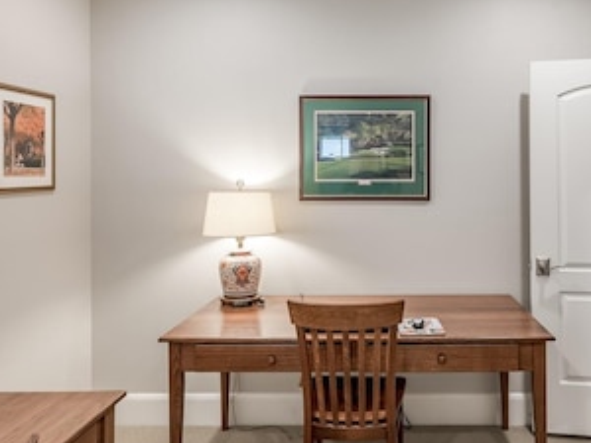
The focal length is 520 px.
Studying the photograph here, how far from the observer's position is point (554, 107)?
2.55m

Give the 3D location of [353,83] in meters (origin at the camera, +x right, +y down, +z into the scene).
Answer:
(0.35, -0.80, 2.92)

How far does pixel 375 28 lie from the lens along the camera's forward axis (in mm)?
2883

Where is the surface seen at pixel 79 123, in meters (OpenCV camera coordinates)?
(-1.17, -0.57, 3.11)

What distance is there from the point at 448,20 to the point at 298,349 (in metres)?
1.98

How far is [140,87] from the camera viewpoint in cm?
314

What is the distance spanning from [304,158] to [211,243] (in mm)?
731

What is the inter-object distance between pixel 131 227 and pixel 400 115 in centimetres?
169

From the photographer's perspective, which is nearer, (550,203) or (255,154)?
(550,203)

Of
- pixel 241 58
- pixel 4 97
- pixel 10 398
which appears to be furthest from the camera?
pixel 241 58

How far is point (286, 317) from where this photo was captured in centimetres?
262

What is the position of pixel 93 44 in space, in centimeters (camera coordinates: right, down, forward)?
(-114, -105, 317)

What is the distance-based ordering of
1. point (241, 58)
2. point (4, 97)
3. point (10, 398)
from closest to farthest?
point (10, 398) < point (4, 97) < point (241, 58)

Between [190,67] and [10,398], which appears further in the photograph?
[190,67]

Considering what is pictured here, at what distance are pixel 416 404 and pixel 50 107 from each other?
2.53m

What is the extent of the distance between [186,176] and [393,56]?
4.55ft

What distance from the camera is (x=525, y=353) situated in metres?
2.13

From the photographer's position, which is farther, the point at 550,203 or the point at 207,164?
the point at 207,164

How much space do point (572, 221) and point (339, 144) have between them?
135cm

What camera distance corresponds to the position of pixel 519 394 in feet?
9.38

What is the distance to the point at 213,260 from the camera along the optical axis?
3.15 meters

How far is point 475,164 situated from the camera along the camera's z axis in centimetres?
284

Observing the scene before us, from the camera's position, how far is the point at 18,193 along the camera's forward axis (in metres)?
2.68
